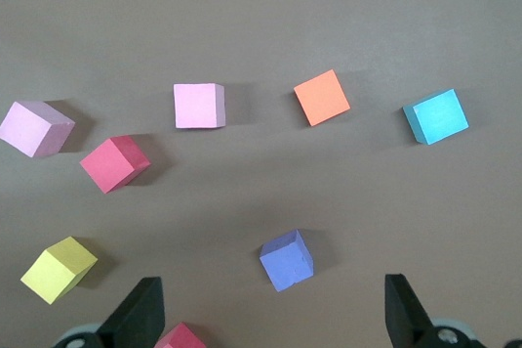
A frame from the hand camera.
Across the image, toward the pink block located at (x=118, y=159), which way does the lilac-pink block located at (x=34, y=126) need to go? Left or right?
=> right
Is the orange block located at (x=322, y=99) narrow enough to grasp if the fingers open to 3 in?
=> Yes.
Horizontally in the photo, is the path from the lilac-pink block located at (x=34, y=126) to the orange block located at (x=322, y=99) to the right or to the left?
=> right
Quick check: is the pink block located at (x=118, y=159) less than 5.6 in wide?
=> Yes.
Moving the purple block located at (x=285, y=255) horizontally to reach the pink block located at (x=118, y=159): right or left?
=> left
